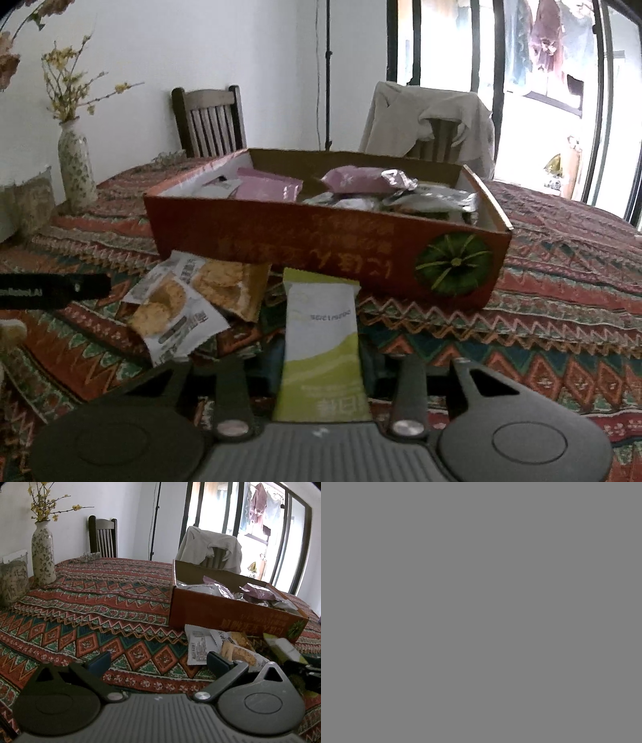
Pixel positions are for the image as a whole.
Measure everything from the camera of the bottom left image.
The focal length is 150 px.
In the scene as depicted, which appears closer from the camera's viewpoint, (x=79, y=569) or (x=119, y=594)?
(x=119, y=594)

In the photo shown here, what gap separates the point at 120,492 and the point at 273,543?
379.2 cm

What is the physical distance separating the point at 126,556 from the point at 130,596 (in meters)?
1.44

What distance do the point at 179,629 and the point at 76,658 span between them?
0.544ft

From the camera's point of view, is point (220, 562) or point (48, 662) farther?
point (220, 562)

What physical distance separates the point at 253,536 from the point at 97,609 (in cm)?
412.8

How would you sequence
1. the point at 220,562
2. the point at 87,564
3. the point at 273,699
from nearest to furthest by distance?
the point at 273,699, the point at 87,564, the point at 220,562

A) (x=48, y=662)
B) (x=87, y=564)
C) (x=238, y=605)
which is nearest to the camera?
(x=48, y=662)

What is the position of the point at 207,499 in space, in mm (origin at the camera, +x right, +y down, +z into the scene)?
(659, -1605, 1536)

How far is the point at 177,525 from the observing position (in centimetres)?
166.0

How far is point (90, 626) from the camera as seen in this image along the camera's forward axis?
22.3cm

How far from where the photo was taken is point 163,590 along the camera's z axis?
381 mm

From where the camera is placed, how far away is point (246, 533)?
2.00m

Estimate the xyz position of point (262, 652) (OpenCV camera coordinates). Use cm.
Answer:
(18.4, 6.5, 21.5)

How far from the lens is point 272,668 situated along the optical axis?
0.239ft

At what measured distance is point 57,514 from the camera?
0.40 metres

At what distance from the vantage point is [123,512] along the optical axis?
1.13m

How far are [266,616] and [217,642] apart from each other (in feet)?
0.38

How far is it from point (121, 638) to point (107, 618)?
55 millimetres

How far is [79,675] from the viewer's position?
71 millimetres

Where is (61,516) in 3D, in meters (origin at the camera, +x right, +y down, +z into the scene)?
(-0.421, -0.430, 0.433)

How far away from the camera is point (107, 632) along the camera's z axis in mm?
219

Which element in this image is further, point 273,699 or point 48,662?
point 48,662
